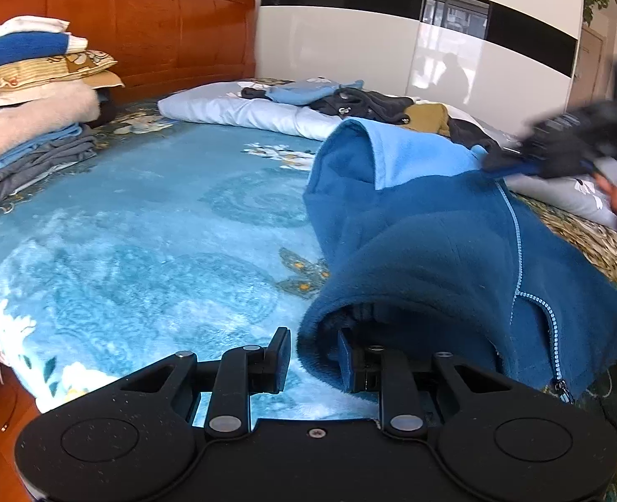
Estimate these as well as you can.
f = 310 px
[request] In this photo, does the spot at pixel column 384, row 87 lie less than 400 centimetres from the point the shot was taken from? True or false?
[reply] True
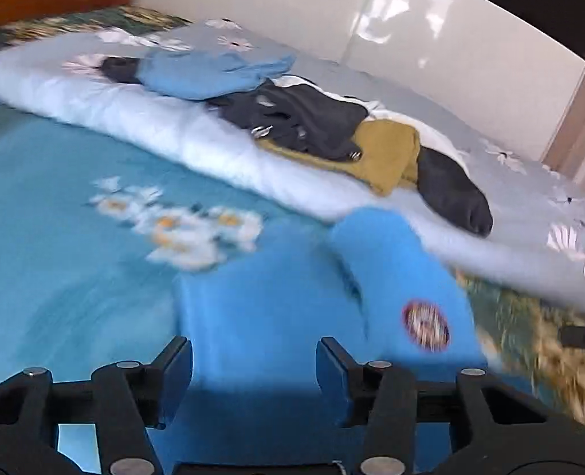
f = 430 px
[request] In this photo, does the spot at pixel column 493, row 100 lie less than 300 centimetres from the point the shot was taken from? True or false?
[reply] True
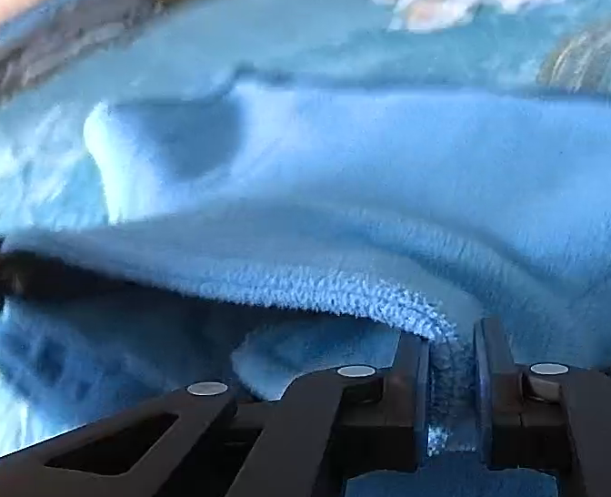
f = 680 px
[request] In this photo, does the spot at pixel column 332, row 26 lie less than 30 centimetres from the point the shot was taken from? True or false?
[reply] False
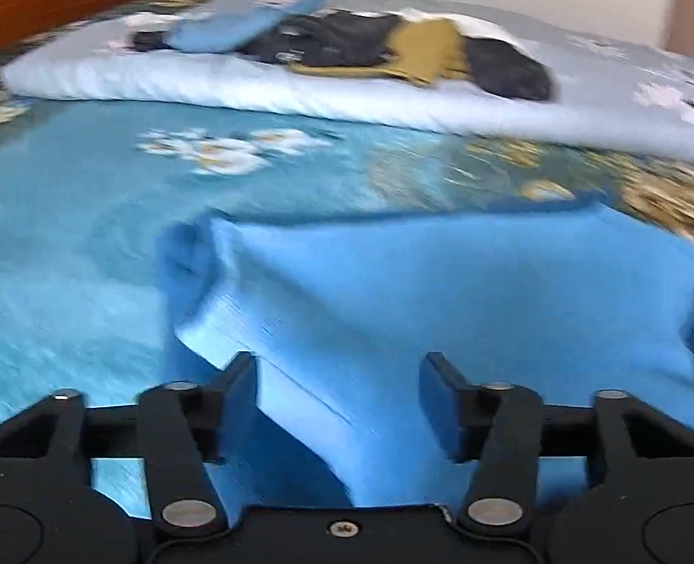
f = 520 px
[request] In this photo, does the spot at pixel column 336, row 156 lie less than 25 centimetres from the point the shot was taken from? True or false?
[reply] False
